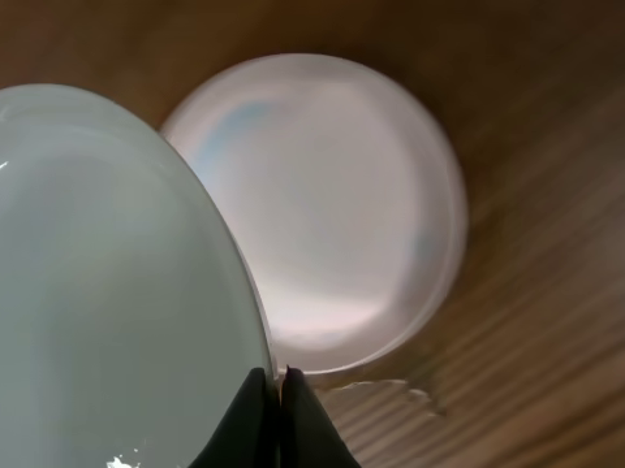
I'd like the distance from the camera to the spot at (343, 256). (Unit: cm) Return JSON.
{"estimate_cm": 25.6}
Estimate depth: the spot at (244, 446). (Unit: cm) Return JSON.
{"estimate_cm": 6.0}
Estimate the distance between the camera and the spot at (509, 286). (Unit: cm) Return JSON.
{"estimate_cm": 24.7}
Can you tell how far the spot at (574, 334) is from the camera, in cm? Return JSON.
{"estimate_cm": 24.4}
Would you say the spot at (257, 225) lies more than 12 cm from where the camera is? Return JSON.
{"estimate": true}
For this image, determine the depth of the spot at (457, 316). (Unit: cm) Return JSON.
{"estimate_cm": 25.3}
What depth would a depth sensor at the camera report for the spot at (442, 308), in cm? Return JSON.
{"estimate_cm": 25.4}
